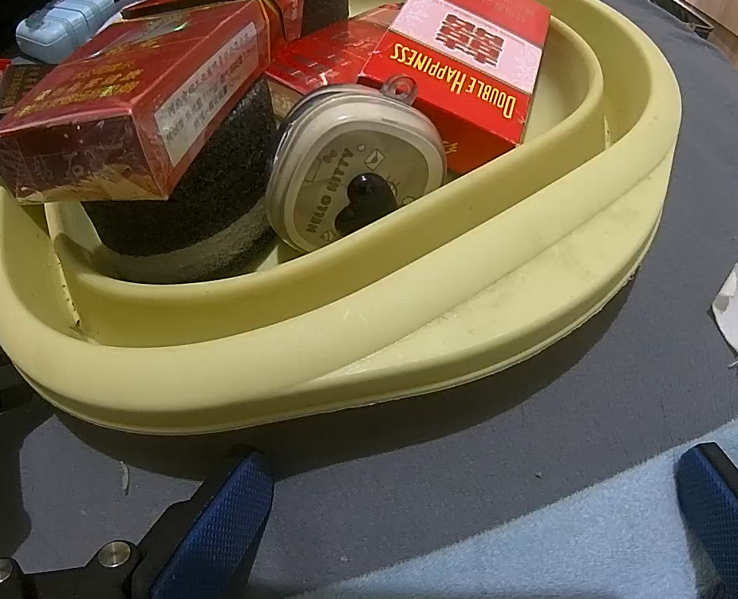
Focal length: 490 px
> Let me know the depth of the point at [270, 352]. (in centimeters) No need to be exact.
That's 9 cm.
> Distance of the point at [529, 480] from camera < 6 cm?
No
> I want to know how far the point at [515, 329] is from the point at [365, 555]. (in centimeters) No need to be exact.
About 6 cm apart.
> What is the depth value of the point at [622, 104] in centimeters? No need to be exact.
The depth is 15 cm.
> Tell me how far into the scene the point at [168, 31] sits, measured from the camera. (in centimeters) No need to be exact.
I'd say 11 cm.
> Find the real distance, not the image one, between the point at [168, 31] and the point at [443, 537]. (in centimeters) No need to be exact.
My estimate is 14 cm.
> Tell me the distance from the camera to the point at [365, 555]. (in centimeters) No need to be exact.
It's 10 cm away.
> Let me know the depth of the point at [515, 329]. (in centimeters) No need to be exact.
The camera is 9 cm from the point at [515, 329].
